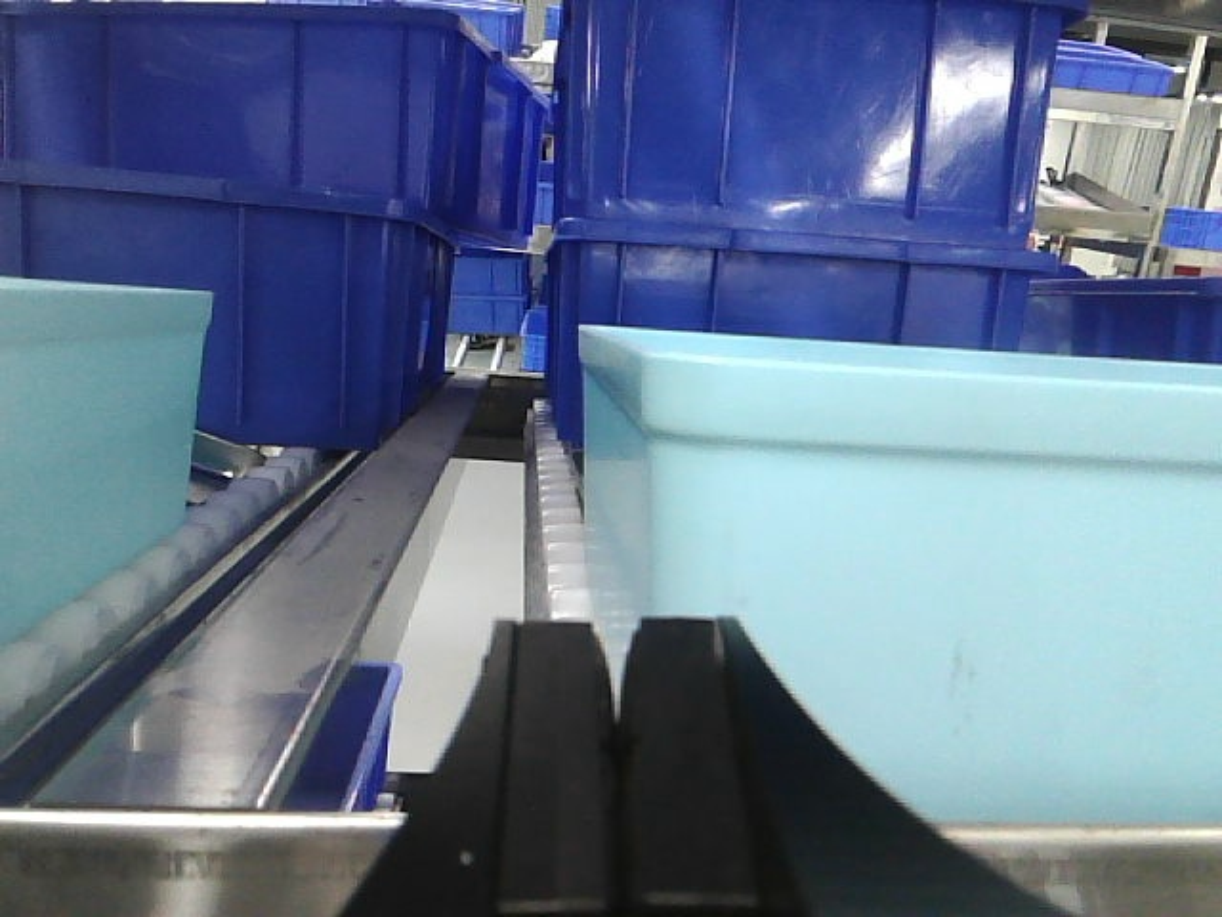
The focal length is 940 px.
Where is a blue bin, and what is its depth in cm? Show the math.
Position in the image: (325, 348)
Edges: (207, 431), (229, 186)
Apparent span = √((229 − 207)² + (431 − 186)²) = 246 px
True span ≈ 16.2 cm
Depth = focal length × true span ÷ apparent span = 940 × 16.2 ÷ 246 = 61.9 cm
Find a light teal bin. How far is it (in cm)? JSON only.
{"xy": [100, 362], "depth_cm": 37.1}
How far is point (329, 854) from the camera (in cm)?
21.0
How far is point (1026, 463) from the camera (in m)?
0.24
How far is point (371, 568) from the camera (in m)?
0.40
